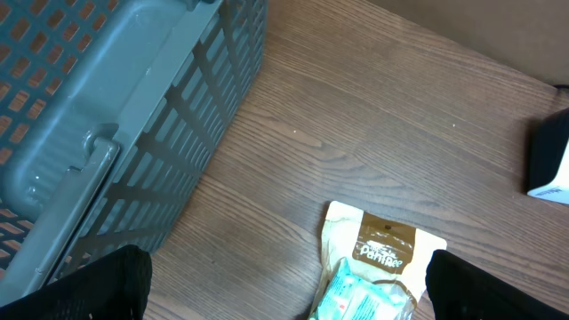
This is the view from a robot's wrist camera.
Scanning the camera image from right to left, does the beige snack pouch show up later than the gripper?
no
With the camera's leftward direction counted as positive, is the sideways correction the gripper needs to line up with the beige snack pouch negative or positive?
negative
